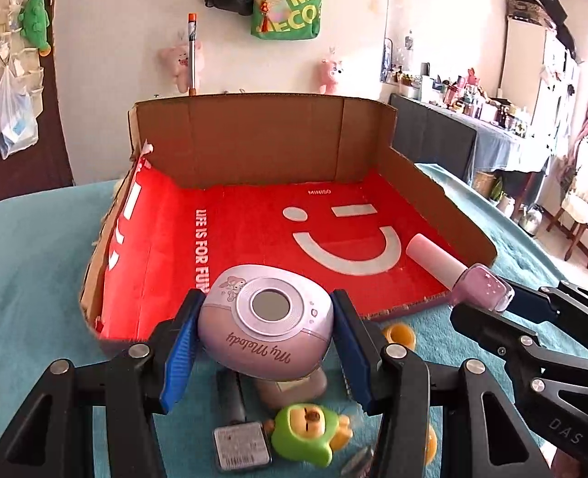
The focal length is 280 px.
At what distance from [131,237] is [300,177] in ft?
0.85

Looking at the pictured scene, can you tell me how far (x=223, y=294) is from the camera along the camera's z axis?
10.3cm

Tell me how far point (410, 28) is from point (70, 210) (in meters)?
1.88

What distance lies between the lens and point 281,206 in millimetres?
373

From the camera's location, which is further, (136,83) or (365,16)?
(365,16)

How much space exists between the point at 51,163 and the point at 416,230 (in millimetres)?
1418

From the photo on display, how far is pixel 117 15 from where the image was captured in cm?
77.5

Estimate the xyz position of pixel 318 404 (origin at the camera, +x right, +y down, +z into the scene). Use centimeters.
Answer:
(2.1, 12.0, 18.0)

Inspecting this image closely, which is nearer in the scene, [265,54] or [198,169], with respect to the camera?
[198,169]

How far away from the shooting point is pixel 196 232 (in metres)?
0.31

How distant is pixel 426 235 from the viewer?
326mm

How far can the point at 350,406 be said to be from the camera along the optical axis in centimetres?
18.0

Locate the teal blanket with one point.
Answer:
(17,298)

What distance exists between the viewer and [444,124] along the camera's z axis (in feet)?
3.83

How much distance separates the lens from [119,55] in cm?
90.7

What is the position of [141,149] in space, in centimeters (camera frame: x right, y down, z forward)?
(-20.1, -11.8, 32.1)

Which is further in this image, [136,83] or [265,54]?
[265,54]

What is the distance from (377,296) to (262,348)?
0.20 metres
